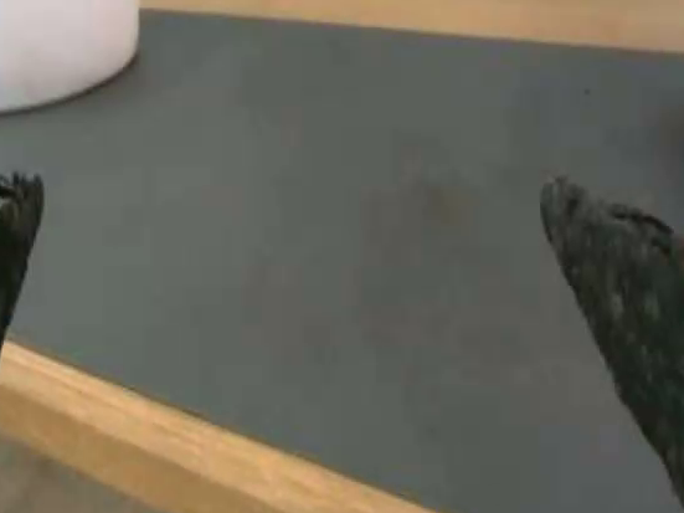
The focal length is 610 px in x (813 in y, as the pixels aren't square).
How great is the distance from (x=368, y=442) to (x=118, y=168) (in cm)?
22.1

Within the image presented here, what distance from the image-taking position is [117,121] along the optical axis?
0.405 metres

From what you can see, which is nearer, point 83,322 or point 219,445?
point 219,445

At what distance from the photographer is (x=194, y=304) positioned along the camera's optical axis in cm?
26.5

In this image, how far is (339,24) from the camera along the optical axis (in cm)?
56.8

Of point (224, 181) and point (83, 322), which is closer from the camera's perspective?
point (83, 322)

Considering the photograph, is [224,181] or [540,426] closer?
[540,426]

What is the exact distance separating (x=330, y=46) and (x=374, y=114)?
0.122 metres

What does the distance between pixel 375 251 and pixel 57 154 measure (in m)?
0.217

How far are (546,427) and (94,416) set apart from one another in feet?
0.532

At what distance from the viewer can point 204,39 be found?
0.530 metres

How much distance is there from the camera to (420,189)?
33.6 cm

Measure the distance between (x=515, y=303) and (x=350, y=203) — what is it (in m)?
0.097

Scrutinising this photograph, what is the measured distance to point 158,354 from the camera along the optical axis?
0.243 metres

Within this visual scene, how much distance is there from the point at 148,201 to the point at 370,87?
186mm

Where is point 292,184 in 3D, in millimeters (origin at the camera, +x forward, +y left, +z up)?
(341, 29, 31)

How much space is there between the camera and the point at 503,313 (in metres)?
0.264

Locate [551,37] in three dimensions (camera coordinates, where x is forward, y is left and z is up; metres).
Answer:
(0.512, -0.166, 0.133)

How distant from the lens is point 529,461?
21.2 cm

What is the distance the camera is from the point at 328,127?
0.394 metres

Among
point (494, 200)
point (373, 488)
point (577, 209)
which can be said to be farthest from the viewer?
point (494, 200)

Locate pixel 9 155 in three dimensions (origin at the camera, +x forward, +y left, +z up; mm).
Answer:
(367, 219, 49)

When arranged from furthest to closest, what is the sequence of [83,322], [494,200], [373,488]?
1. [494,200]
2. [83,322]
3. [373,488]
